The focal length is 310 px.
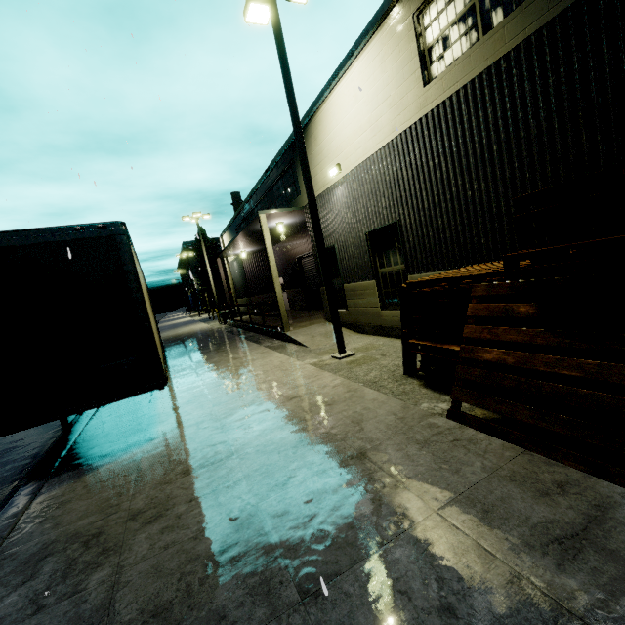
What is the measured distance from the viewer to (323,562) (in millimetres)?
2357

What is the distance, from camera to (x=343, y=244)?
1113 centimetres

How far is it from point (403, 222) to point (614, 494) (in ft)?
22.9

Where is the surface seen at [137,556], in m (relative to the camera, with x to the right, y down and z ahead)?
(-1.57, 2.19, 2.81)

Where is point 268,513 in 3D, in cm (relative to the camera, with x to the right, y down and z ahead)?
(-43, 193, 300)

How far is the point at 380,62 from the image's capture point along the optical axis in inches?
305

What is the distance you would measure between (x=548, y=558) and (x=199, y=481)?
3401mm

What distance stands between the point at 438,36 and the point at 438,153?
7.30 ft

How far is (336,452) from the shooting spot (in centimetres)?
378

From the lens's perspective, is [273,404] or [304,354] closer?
[273,404]

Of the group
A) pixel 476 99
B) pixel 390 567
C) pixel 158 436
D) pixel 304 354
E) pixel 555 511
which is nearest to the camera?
pixel 390 567

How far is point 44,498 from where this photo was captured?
413 cm

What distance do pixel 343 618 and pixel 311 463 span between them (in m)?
1.73

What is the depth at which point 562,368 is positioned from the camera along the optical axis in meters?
3.22

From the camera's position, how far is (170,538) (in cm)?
294

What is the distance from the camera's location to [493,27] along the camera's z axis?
17.7 ft

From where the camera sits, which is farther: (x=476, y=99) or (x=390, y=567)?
(x=476, y=99)

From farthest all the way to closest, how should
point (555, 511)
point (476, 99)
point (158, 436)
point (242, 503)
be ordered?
1. point (476, 99)
2. point (158, 436)
3. point (242, 503)
4. point (555, 511)

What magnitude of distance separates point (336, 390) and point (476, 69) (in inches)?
254

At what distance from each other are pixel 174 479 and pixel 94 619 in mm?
1645

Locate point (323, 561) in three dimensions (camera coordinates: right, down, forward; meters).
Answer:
(0.09, 1.89, 2.37)

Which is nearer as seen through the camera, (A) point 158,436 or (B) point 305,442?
(B) point 305,442

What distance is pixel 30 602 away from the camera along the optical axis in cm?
256
